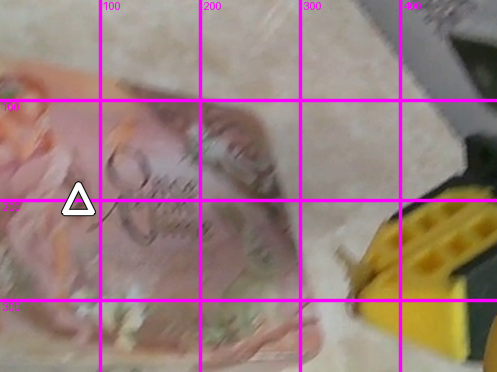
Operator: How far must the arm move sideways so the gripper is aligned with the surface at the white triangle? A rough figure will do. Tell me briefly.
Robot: Something like 8 centimetres to the left.
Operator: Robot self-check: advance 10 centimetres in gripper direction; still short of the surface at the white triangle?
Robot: yes
